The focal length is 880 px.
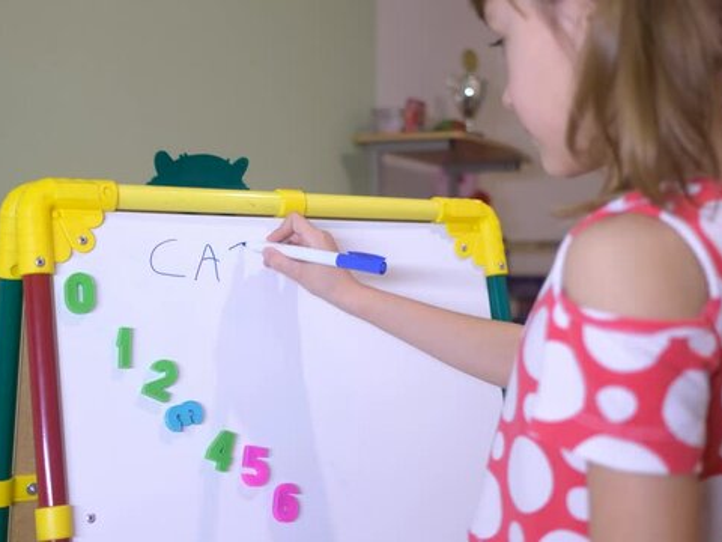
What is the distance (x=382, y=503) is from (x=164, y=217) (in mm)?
423

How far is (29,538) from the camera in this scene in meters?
0.91

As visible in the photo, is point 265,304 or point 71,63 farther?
point 71,63

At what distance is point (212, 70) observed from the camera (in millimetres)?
2067

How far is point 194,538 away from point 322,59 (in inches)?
69.9

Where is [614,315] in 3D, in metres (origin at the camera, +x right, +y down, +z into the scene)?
(0.14, 0.02, 0.49)

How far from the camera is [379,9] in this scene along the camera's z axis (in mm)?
2814

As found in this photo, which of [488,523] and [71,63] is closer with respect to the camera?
[488,523]

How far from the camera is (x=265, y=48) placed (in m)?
2.23

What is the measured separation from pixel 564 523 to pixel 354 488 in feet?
1.54

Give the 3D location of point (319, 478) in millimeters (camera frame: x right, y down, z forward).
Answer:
(-48, 238, 1016)

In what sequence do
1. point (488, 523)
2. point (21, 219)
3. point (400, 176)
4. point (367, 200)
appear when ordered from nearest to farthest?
point (488, 523) → point (21, 219) → point (367, 200) → point (400, 176)

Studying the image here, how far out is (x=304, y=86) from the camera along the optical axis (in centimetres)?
239

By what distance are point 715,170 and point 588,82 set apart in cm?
10

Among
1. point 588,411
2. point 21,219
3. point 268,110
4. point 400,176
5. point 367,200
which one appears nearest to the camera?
point 588,411

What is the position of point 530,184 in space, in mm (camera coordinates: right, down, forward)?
(627, -321, 3287)

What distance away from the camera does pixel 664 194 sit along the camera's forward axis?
1.76 ft

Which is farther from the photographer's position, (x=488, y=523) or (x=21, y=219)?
(x=21, y=219)

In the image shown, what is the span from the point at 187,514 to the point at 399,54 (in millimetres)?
2265

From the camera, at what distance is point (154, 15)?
1907 millimetres

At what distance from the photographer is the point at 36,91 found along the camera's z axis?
166 cm

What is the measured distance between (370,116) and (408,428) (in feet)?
5.88

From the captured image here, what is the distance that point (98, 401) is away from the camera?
90cm
